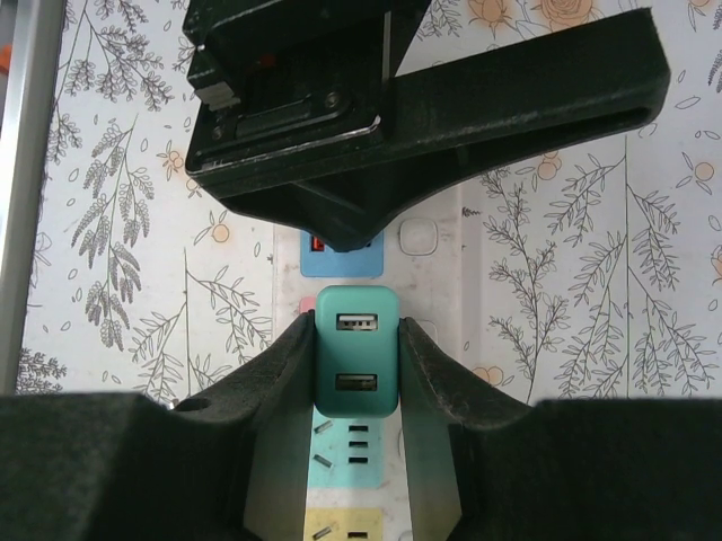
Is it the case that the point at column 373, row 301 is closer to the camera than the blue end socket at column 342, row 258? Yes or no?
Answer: yes
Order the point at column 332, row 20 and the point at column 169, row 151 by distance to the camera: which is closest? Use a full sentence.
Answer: Between the point at column 169, row 151 and the point at column 332, row 20, the nearer to the camera turns out to be the point at column 332, row 20.
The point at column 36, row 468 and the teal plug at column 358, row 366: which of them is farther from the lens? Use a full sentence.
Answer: Seen from the camera, of the point at column 36, row 468 and the teal plug at column 358, row 366 the further one is the teal plug at column 358, row 366.
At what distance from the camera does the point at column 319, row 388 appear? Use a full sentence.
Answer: The estimated depth of the point at column 319, row 388 from the camera is 13.1 cm.
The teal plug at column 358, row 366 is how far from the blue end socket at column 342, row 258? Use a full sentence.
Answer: A straight line from the blue end socket at column 342, row 258 to the teal plug at column 358, row 366 would be 5.9 cm long.
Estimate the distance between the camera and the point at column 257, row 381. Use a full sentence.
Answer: In this image, the depth of the point at column 257, row 381 is roughly 8.9 cm.
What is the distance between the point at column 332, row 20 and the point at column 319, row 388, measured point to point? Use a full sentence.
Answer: Between the point at column 332, row 20 and the point at column 319, row 388, the distance is 9.6 cm.
